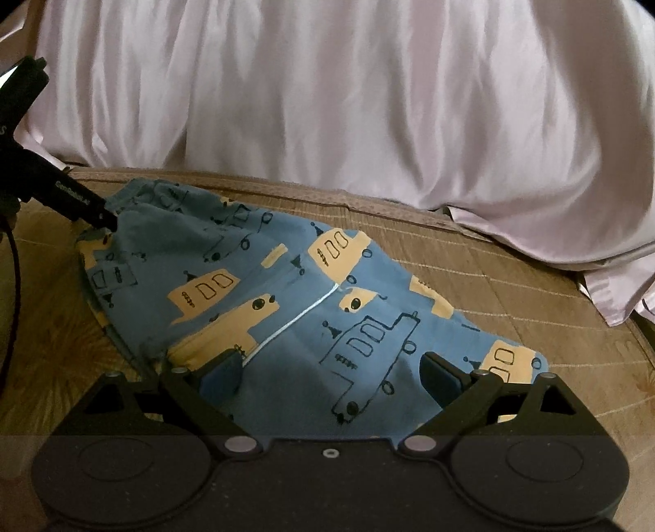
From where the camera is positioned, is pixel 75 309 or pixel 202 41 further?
pixel 202 41

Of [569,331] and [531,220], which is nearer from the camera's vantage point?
[569,331]

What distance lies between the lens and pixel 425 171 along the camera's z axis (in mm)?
390

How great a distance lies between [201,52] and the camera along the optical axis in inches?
11.58

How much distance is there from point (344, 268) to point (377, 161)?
21.3 cm

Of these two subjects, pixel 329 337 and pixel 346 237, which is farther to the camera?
pixel 346 237

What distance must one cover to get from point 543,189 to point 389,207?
21.5cm

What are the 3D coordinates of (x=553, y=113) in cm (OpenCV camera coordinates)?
(28.5, -21.5, 27.2)

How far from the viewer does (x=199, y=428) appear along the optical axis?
60 mm

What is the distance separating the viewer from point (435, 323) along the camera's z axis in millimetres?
214

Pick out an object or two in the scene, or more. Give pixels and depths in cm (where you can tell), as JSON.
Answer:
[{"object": "pale pink satin sheet", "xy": [328, 102], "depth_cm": 34.3}, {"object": "dark cable", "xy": [17, 286]}]

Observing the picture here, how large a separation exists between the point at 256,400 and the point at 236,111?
35.8 centimetres

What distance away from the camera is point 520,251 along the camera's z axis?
362 millimetres

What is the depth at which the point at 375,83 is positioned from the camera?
1.067ft

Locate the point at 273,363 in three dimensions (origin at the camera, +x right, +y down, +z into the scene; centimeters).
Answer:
(-3.0, 4.3, 16.0)

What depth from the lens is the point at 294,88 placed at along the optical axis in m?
0.330

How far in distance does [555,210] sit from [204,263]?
421 mm

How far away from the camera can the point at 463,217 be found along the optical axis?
397 millimetres
